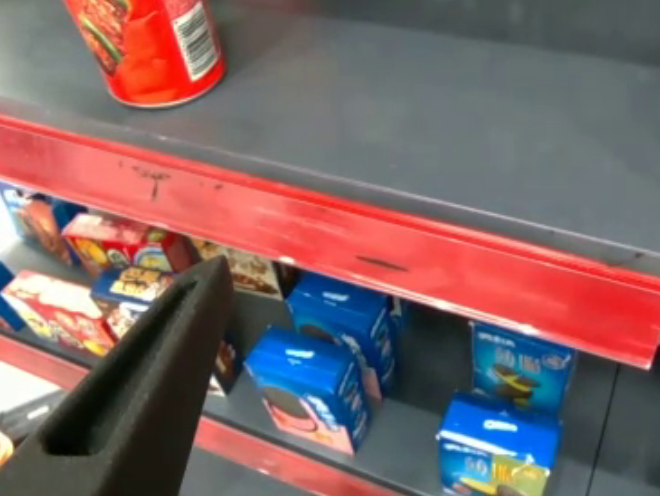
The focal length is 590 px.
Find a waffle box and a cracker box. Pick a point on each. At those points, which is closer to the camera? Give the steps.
Waffle box: at (301, 368), depth ≈ 56.0 cm
Cracker box: at (498, 440), depth ≈ 49.3 cm
Comparison: 49.3 < 56.0
Closer: cracker box
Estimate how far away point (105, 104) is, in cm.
33.6
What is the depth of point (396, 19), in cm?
37.8
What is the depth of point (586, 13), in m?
0.36
